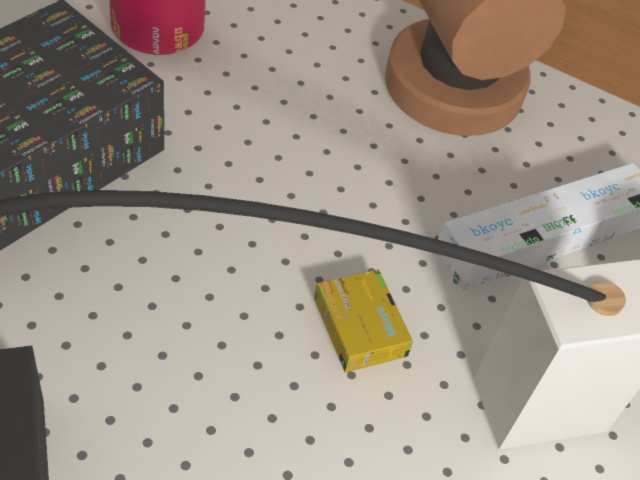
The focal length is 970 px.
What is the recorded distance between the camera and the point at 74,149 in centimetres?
75.0

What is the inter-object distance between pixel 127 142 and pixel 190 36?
0.541ft

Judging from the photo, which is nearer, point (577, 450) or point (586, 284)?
point (586, 284)

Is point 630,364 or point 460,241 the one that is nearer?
point 630,364

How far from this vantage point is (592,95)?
0.961 meters

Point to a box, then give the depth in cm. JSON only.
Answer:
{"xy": [547, 223], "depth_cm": 80.0}

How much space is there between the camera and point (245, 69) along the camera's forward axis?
92.2 cm

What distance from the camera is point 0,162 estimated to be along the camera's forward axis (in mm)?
708

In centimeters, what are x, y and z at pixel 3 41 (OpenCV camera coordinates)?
(-25.6, -16.1, 78.6)

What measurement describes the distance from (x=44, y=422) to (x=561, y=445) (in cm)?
37.1

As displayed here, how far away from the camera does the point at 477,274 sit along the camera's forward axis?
78.0 centimetres

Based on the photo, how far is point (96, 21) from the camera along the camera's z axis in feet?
3.076

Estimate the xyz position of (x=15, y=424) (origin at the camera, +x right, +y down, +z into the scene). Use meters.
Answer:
(-0.184, 0.112, 0.588)

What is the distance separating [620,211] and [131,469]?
0.450 metres

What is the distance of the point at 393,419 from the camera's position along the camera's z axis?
711mm

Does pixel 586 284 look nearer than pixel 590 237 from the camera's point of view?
Yes

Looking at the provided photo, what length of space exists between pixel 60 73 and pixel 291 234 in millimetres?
225

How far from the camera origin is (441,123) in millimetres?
889
